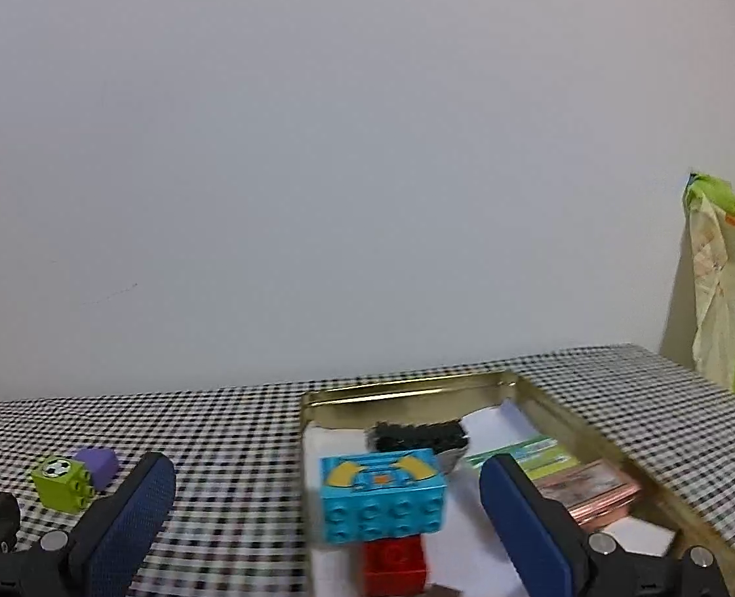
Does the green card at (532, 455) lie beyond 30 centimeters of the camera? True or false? false
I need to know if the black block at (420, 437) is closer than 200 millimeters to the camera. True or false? false
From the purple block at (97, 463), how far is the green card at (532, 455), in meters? My estimate is 0.328 meters.
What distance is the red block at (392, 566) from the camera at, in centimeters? Its depth is about 17.0 centimeters.
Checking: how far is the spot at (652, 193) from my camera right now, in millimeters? Looks like 504 millimeters.
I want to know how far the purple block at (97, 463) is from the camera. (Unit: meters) Depth: 0.253 meters.
